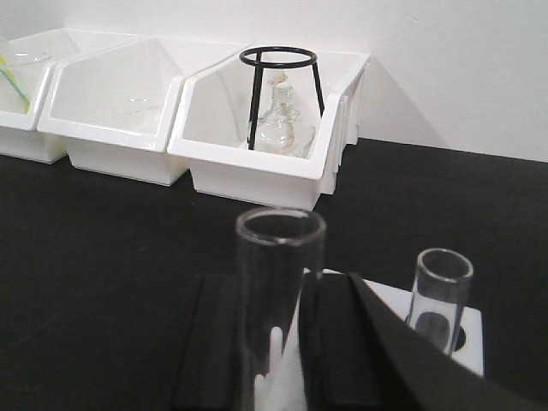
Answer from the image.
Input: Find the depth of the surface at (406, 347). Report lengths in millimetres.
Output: About 76 millimetres from the camera.
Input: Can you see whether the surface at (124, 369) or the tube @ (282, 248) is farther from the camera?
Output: That's the surface at (124, 369).
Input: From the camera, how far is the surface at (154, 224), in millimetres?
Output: About 396 millimetres from the camera.
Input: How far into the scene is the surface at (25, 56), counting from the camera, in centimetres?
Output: About 58.0 centimetres.
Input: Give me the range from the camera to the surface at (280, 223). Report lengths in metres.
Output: Somewhere near 0.102 metres.
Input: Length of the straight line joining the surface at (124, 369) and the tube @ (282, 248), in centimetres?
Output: Just about 21.6 centimetres.
